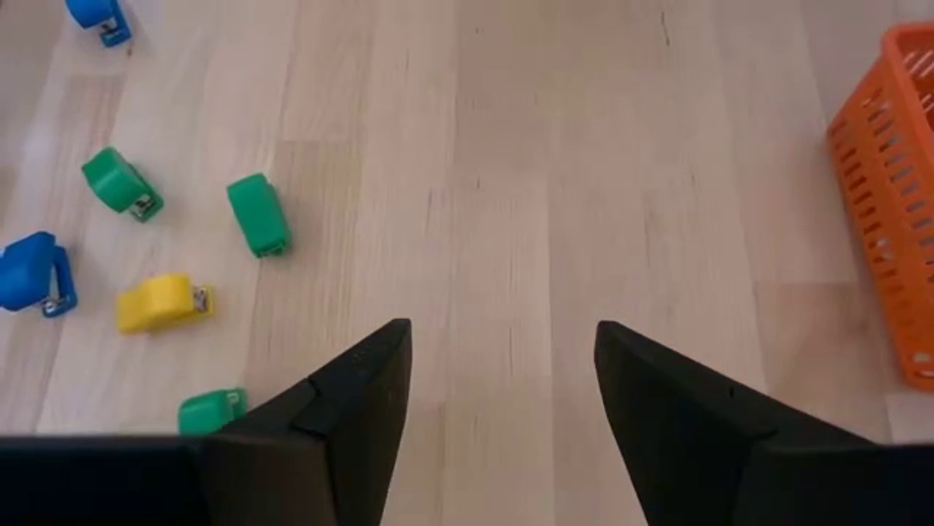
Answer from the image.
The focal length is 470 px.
The end effector points straight at the small orange basket at x=880, y=139 after shifting 16.4 centimeters right and 3.5 centimeters up.
Measured along the approach axis, the fingertips are short of the small orange basket at x=880, y=139 by 10.6 centimeters.
